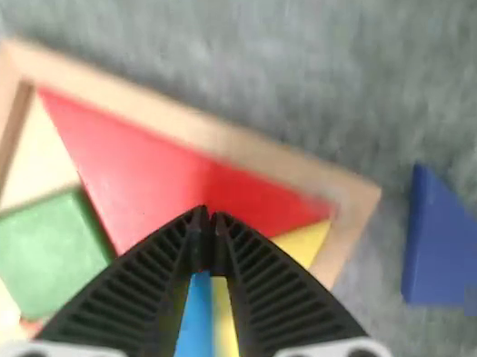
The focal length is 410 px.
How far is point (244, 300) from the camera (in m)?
0.092
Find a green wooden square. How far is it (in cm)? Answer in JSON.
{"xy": [46, 247], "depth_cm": 12.8}
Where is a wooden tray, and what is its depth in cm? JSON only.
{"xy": [16, 161], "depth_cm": 13.0}
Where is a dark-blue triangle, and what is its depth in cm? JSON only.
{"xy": [456, 265], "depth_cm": 12.9}
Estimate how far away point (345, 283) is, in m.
0.141
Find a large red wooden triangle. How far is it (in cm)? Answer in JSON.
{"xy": [142, 178], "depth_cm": 12.4}
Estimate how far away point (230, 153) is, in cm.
12.2
